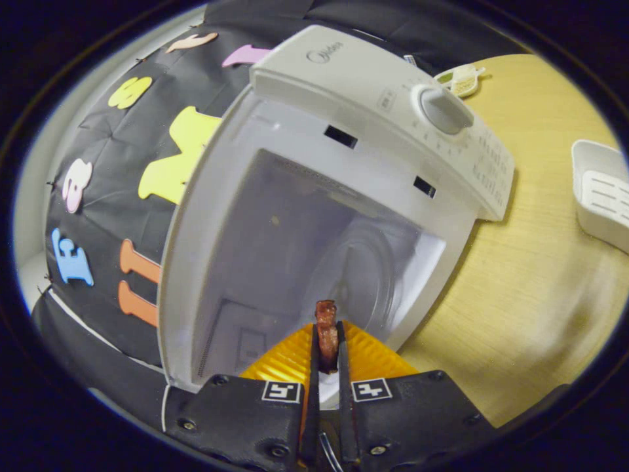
**Question:** please estimate depth for point <495, 261>
Options: 14.8 centimetres | 59.2 centimetres | 23.5 centimetres | 37.3 centimetres
**Answer:** 14.8 centimetres

**Question:** What distance is there between point <158, 210> and point <242, 378>?
Options: 17.1 centimetres | 134.4 centimetres | 67.6 centimetres | 34.0 centimetres
**Answer:** 67.6 centimetres

**Question:** Which is nearer in depth, point <240, 389> or point <158, 210>?
Options: point <240, 389> | point <158, 210>
**Answer:** point <240, 389>

**Question:** Give me the range from the camera to point <160, 263>.
Options: 249.9 centimetres | 53.4 centimetres | 115.5 centimetres | 24.7 centimetres
**Answer:** 53.4 centimetres

**Question:** When you look at this picture and think about how far things are from the camera, which would you say is nearer, point <242, 378> or point <464, 151>?
Options: point <464, 151> | point <242, 378>
**Answer:** point <242, 378>

**Question:** please estimate depth for point <209, 201>
Options: 4.1 centimetres | 6.7 centimetres | 10.9 centimetres
**Answer:** 10.9 centimetres

**Question:** Please compute the straight-line distance between point <160, 263> and point <240, 389>.
Options: 105.9 centimetres | 66.9 centimetres | 42.3 centimetres | 167.7 centimetres
**Answer:** 66.9 centimetres

